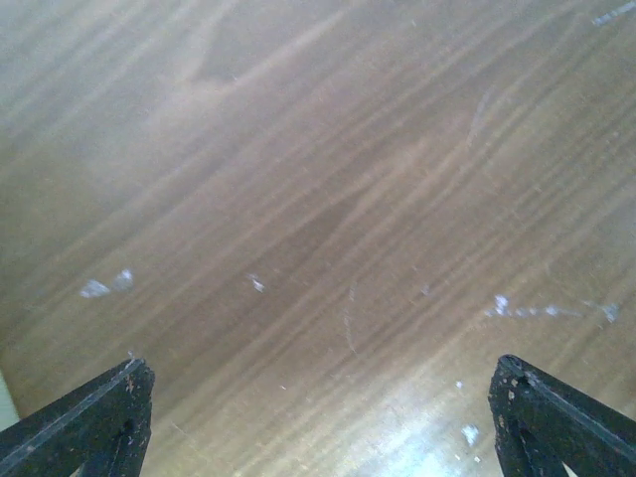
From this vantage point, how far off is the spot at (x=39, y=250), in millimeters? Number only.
133
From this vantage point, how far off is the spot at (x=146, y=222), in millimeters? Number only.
135
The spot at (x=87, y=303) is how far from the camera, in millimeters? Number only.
133
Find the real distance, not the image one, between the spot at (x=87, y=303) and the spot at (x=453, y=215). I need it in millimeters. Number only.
131
